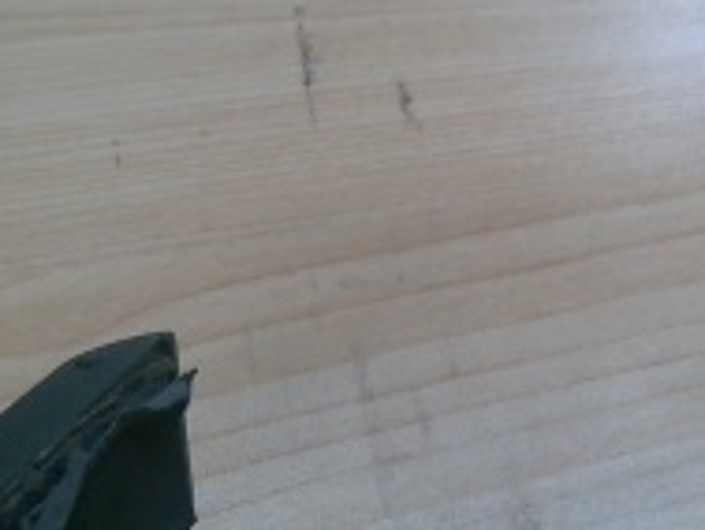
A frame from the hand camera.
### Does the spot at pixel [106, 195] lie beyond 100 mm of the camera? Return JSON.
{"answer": true}

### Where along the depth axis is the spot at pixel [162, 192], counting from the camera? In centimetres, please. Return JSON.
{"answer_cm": 17.5}

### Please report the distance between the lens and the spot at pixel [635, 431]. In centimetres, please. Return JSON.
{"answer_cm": 13.4}

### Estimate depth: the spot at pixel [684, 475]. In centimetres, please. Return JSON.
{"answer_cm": 12.9}

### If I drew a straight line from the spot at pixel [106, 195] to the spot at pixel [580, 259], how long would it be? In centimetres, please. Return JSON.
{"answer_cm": 9.8}

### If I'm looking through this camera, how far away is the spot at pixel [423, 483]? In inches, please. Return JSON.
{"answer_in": 5.2}

